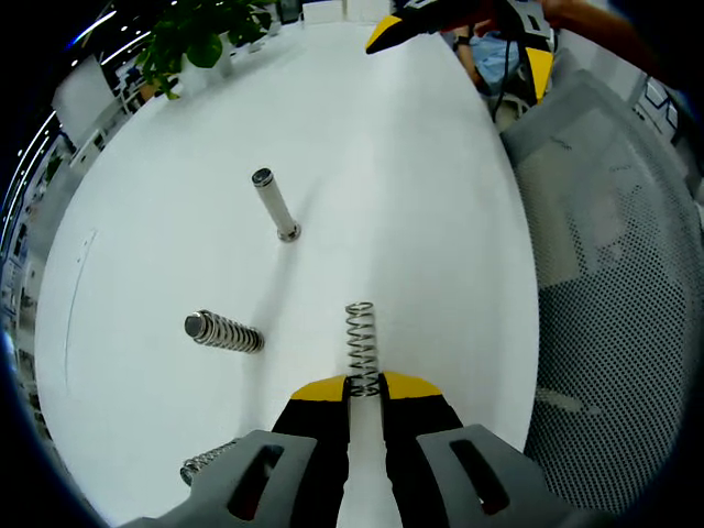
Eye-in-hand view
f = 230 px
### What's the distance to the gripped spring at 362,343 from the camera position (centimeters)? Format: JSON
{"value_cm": 13.2}

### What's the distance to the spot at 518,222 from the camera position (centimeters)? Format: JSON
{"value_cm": 16.5}

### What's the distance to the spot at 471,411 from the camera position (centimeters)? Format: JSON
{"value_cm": 11.3}

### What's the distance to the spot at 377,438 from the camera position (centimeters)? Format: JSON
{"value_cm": 11.0}

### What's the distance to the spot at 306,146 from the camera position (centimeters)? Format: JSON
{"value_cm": 20.1}

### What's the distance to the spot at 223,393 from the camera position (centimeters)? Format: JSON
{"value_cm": 11.8}

